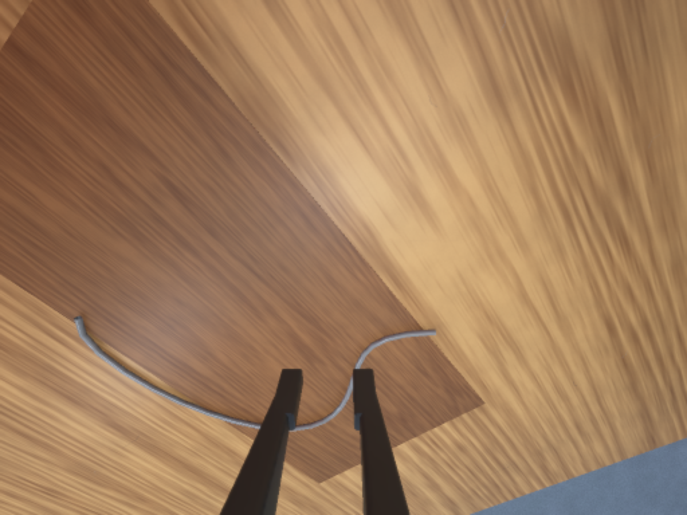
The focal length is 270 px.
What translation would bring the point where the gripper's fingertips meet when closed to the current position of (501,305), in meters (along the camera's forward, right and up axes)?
(0.123, 0.162, 0.015)

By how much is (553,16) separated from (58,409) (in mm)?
584

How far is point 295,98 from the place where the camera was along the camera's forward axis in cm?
18.9

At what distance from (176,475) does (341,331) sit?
1.088ft

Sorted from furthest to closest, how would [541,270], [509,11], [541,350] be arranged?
[541,350], [541,270], [509,11]

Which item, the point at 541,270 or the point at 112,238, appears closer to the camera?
the point at 112,238

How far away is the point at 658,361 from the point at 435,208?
324 millimetres

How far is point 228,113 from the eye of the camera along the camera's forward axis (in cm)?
19.1

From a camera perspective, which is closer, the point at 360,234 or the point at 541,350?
the point at 360,234

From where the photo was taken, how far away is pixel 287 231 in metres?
0.228

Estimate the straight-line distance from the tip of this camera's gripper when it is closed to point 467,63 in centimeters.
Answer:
21.7

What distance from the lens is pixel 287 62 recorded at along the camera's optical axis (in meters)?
0.180

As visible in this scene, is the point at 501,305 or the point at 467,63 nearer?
the point at 467,63

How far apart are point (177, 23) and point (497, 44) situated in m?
0.205

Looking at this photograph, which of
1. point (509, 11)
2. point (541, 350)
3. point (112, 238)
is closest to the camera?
point (509, 11)

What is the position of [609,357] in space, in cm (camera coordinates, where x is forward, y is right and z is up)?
(29.7, 29.2, -10.9)

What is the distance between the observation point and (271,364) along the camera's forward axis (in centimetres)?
28.9

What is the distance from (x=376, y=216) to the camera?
0.738 feet

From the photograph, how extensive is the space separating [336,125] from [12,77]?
0.707 ft

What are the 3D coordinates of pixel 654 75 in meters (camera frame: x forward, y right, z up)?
(0.188, 0.215, 0.126)

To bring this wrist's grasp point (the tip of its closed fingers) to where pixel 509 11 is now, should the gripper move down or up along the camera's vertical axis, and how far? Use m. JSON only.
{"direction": "up", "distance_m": 0.217}

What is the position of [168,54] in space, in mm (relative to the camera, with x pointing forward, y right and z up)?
(176, -114, 132)

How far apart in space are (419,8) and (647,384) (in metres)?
0.456

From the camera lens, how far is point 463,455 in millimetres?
366

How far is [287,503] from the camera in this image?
0.406 metres

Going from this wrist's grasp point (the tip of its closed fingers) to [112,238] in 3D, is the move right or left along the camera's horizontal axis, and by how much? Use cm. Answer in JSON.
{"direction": "left", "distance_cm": 18.6}

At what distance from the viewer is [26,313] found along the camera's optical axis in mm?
257
